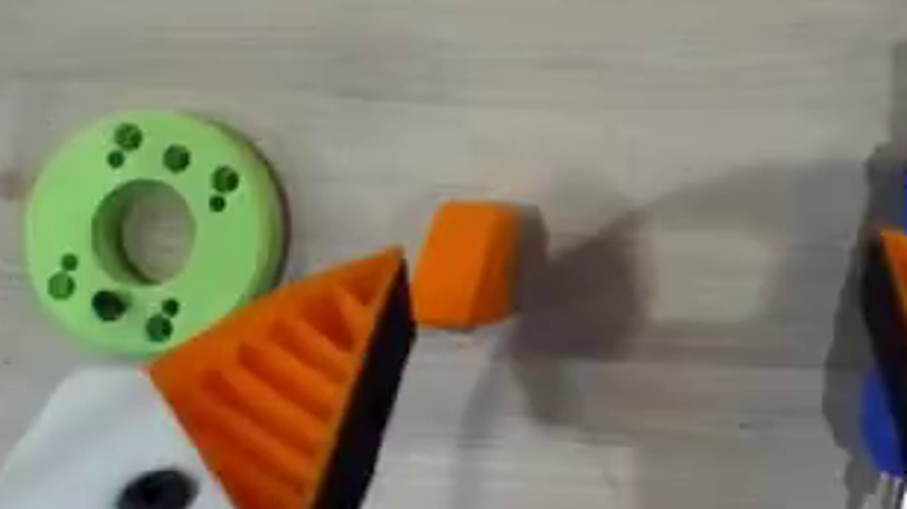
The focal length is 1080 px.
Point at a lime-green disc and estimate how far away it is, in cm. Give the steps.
Position in the image: (136, 151)
Edge pixels: (39, 293), (259, 157)
Apparent size = √((259 − 39)² + (293 − 157)²) = 259 px
Real size ≈ 9.2 cm
Depth = focal length × real size / apparent size = 1080 × 9.2 / 259 = 38.4 cm
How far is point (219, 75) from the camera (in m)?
0.405
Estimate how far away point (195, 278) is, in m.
0.380
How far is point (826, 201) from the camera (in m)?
0.396
